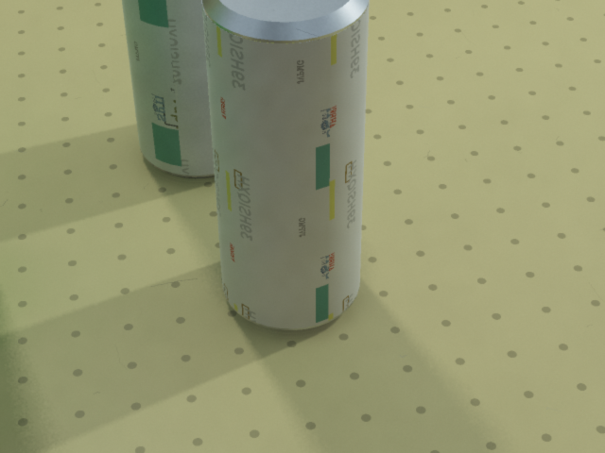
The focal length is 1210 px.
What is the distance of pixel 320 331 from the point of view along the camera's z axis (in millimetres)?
453

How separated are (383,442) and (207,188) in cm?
15.3

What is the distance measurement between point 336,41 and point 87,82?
235 millimetres

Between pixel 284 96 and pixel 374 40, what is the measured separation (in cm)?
23.4

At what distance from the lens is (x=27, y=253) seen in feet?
1.597

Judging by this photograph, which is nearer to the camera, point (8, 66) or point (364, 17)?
point (364, 17)

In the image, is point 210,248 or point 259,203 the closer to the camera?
point 259,203

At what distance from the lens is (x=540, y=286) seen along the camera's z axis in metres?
0.470

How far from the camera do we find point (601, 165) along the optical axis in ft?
1.726

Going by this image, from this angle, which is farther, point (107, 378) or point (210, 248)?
point (210, 248)

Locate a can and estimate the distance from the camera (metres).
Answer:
[288, 154], 0.393 metres

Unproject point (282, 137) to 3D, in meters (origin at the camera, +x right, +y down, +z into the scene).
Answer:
(-0.007, -0.029, 0.389)

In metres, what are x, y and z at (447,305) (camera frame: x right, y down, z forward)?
(0.055, 0.030, 0.463)

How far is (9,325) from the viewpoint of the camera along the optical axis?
45.7 cm

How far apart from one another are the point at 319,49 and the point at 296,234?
74 mm

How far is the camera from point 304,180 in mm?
401

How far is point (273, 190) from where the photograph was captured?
1.325 feet

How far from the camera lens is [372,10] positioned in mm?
623
